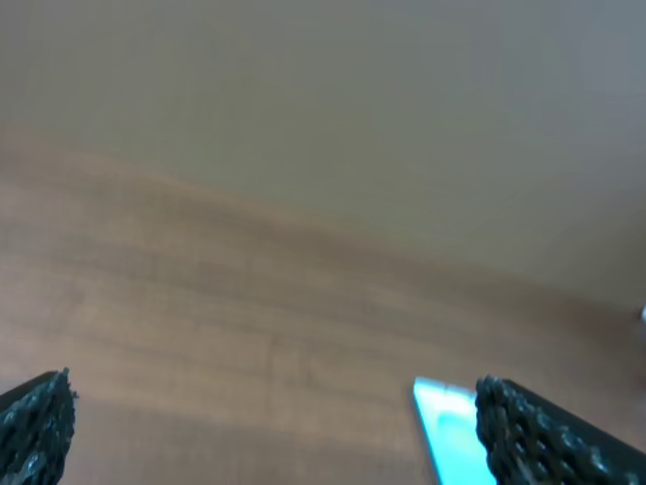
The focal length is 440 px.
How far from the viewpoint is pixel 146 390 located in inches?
11.67

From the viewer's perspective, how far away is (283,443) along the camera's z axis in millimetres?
306

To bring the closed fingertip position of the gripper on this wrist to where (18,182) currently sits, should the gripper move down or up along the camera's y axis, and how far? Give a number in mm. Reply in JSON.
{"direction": "up", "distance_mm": 99}

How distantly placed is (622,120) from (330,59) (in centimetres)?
43.0

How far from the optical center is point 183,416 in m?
0.290

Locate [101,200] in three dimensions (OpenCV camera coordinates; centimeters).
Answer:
(-25.5, -4.9, 48.0)

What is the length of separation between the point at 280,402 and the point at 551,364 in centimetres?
38.7

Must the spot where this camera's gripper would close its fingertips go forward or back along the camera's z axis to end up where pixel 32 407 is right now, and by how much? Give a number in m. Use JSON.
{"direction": "back", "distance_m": 0.019}

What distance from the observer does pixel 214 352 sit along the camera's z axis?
353 mm

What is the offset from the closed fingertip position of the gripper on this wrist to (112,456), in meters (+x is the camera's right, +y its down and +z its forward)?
(-0.116, 0.094, 0.154)

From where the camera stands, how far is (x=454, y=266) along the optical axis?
28.05 inches

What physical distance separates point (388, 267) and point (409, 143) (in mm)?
177

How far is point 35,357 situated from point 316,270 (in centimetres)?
31.9

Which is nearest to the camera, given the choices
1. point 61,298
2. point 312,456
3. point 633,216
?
point 312,456

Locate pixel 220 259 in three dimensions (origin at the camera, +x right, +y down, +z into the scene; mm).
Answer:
(-114, 19, 473)

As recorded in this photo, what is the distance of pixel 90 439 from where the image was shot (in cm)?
25.1

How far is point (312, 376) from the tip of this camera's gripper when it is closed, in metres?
0.292

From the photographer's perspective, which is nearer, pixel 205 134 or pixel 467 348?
pixel 467 348

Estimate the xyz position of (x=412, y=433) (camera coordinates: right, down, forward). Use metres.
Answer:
(0.073, 0.157, 0.366)

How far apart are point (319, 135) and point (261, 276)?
0.769 feet

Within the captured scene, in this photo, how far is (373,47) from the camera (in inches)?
22.00

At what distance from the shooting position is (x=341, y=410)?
35.6cm

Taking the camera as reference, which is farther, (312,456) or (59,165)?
(59,165)

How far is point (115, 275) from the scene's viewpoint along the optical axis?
0.382m

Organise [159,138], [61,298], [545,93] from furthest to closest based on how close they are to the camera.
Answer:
[545,93]
[159,138]
[61,298]

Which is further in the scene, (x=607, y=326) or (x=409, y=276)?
(x=607, y=326)

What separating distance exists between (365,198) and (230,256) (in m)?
0.257
